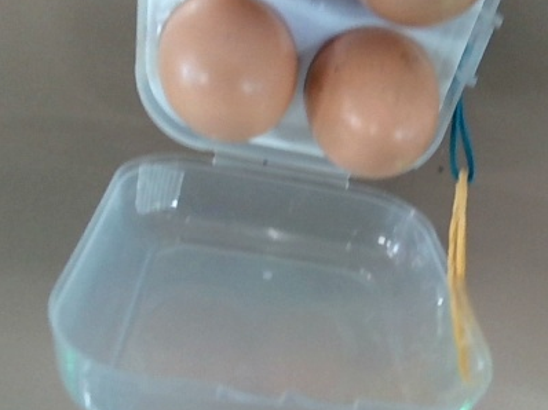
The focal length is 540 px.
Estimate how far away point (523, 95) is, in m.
0.201
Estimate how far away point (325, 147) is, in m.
0.171
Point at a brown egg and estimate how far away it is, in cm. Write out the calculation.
Location: (229, 57)
Endpoints: (159, 65), (296, 65)
Size in pixels = 296 - 159 = 137 px
Actual size ≈ 4.1 cm
Distance = focal length * actual size / size in pixels = 540 * 4.1 / 137 = 16.2 cm
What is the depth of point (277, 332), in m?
0.205
